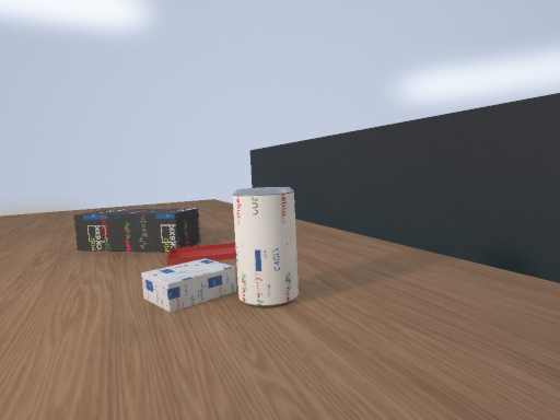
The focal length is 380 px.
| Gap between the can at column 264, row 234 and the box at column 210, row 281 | 0.015 m |
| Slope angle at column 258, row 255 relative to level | 90 deg |
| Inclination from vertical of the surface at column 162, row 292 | 0 deg |
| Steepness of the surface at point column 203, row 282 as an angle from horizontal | 90 deg |
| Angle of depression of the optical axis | 6 deg |
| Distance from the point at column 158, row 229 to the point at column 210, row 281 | 0.303 m |
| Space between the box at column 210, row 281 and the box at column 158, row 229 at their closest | 0.205 m |
